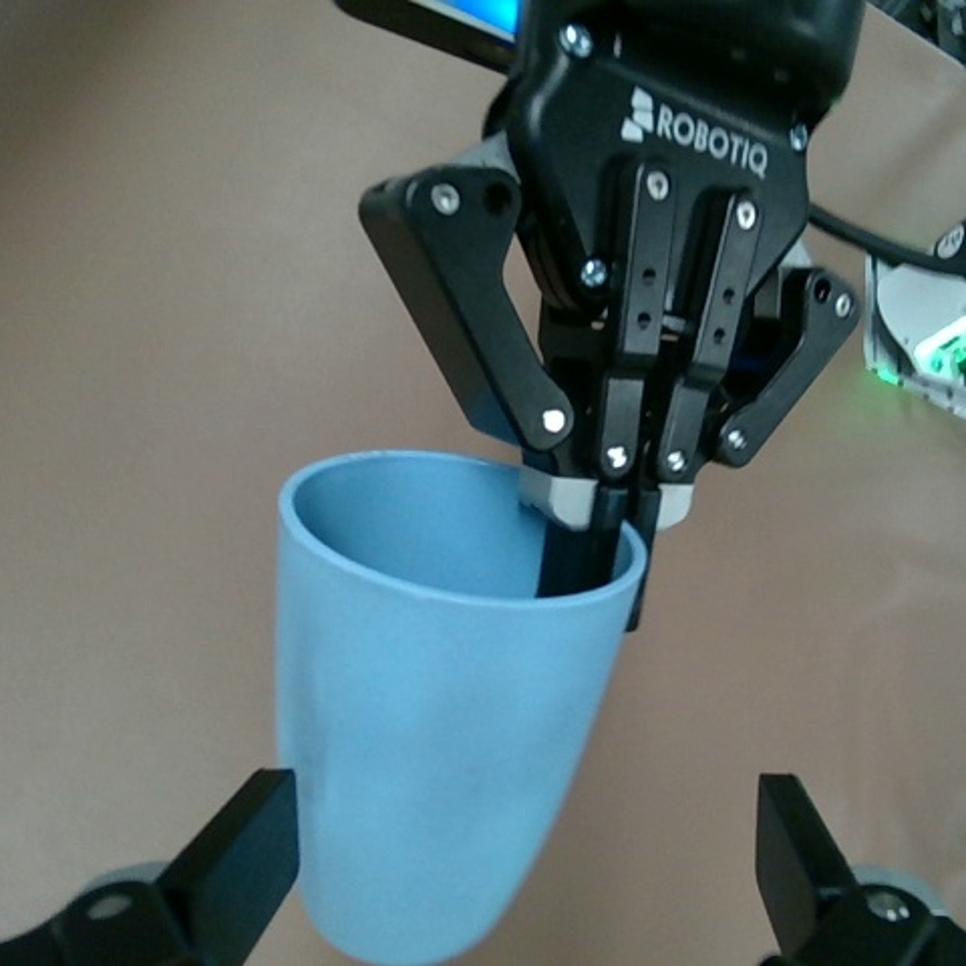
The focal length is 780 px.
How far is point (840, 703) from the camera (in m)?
0.707
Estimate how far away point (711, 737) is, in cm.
64.3
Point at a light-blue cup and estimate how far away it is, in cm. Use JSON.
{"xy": [441, 689], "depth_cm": 17.5}
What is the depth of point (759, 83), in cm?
20.0
